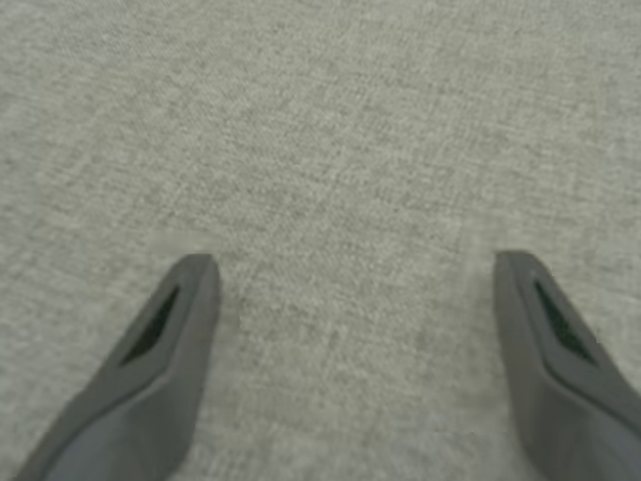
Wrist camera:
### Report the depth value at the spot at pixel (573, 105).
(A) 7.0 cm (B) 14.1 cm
(B)

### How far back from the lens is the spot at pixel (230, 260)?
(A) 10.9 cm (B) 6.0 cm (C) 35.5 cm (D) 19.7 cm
(A)

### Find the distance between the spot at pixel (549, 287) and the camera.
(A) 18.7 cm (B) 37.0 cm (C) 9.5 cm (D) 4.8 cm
(C)

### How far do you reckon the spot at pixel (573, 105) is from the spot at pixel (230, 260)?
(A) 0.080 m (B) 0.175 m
(A)

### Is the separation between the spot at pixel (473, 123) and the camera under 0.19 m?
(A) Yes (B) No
(A)

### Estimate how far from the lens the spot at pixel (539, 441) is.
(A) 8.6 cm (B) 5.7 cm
(A)

